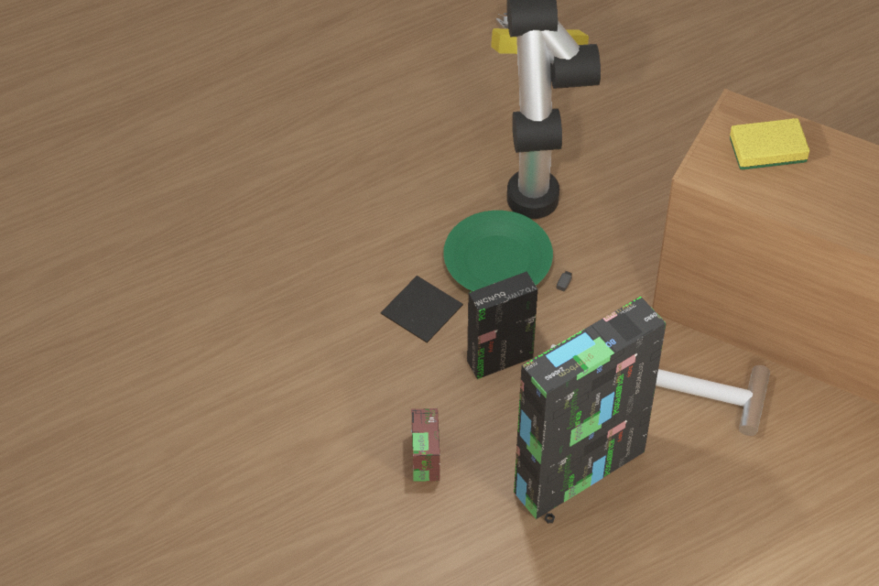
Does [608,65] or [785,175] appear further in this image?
[608,65]

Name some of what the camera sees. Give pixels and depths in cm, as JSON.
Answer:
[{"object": "tile", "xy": [421, 309], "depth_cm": 282.3}]

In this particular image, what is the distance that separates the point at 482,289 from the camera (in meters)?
2.631

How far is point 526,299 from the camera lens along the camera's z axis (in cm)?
264.0

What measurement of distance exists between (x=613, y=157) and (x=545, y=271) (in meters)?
0.280

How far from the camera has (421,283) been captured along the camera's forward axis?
9.359ft

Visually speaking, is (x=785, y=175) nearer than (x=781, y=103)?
Yes

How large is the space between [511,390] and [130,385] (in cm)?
56.9

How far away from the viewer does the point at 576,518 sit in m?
2.608

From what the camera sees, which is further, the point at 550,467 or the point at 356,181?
the point at 356,181

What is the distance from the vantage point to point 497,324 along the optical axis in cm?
265.7

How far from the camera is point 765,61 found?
10.296 ft

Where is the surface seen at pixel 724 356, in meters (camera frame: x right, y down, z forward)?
(0.431, 0.096, 2.774)

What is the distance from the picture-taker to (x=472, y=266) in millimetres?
2871

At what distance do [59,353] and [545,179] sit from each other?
79.6cm

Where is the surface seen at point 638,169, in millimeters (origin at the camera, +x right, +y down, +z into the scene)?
(325, -201, 2994)

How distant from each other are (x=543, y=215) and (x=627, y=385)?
0.520 meters

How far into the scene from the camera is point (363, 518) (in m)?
2.608
